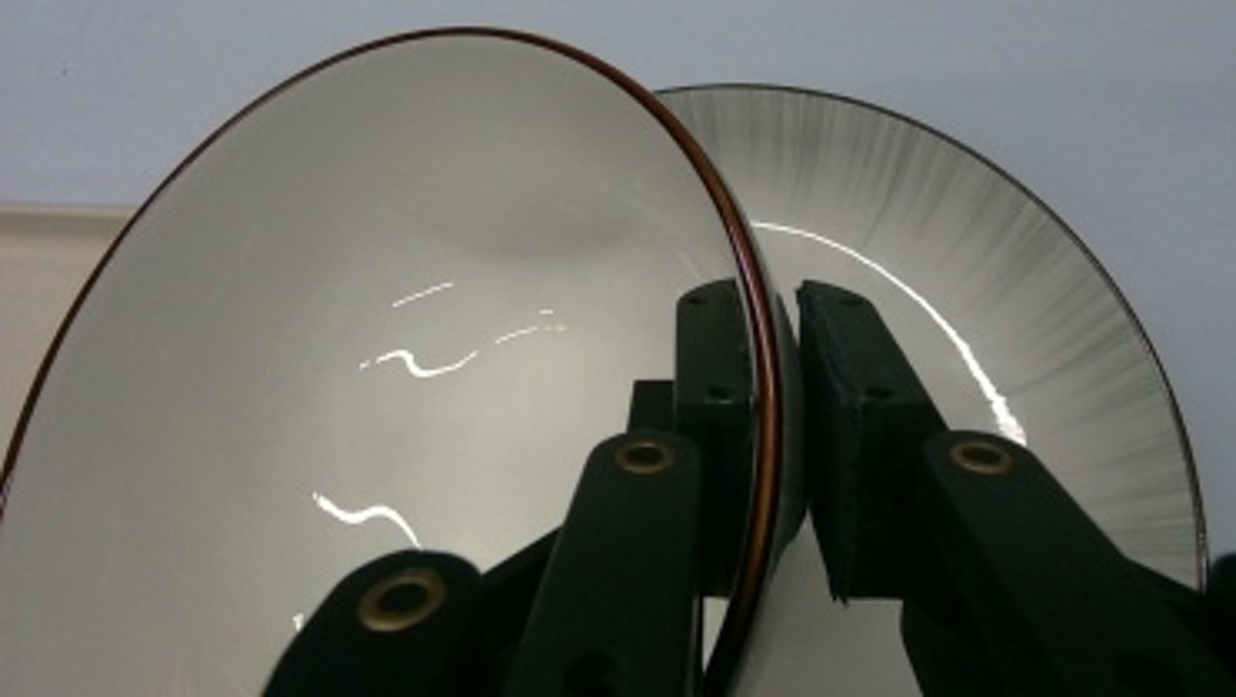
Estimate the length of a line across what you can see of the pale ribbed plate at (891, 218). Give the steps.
True span ≈ 12.3 cm
Opposite edges: (716, 88), (1191, 471)
Apparent span = √((1191 − 716)² + (471 − 88)²) = 610 px
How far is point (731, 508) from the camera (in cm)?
7.7
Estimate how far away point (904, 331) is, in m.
0.164
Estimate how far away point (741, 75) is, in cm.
21.2
